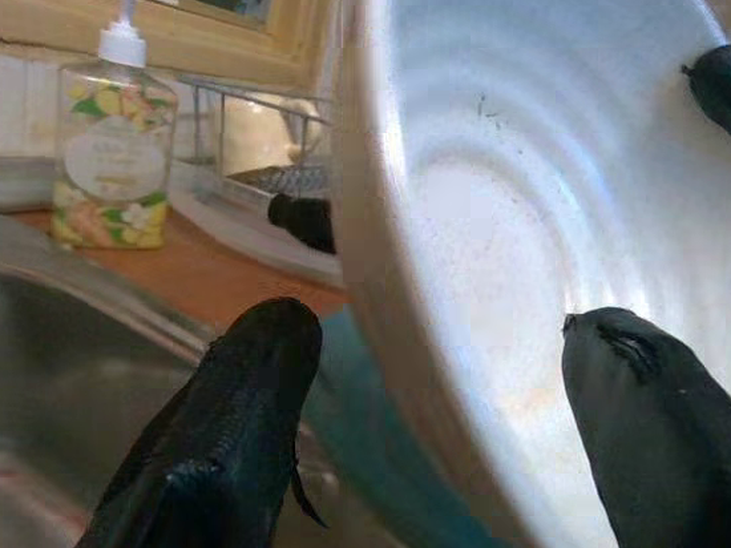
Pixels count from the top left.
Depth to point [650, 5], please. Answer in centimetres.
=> around 15.0 cm
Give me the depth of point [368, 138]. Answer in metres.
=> around 0.069 m
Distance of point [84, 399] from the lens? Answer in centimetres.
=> around 33.1 cm
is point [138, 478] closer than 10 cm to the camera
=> yes
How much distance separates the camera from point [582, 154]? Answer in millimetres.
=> around 168 mm
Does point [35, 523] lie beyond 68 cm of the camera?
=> no
